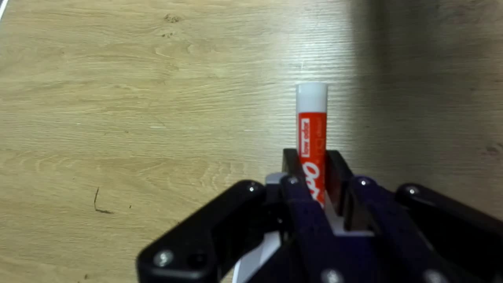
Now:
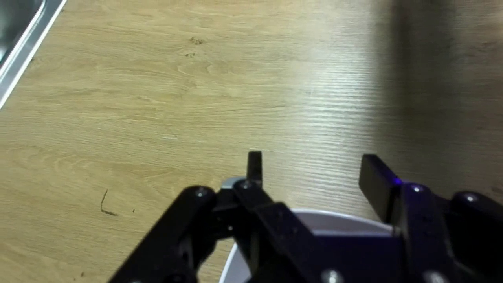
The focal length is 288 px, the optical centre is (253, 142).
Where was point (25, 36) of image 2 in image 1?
out of view
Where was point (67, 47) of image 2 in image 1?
[26, 36]
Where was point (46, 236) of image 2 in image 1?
[39, 242]
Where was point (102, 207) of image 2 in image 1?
[96, 207]
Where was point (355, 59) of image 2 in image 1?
[344, 26]
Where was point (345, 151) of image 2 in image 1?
[342, 124]
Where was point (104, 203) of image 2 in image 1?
[97, 201]
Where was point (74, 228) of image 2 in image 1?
[68, 231]
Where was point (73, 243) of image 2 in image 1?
[70, 246]
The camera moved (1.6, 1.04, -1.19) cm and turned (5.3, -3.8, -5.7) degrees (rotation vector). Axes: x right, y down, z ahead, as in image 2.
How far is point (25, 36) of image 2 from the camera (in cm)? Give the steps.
In image 1: out of view, so can't triangulate
Estimated depth ≈ 55.8 cm
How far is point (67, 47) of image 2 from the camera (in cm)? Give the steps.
In image 1: (26, 36)
Lens distortion: small
With the camera's turn undone = (26, 36) rotated by (-5.3, 3.8, 5.7) degrees = (71, 50)
Disparity in x = 71 - 67 = 4 px, too small to triangulate
Estimated depth ≈ 53.6 cm
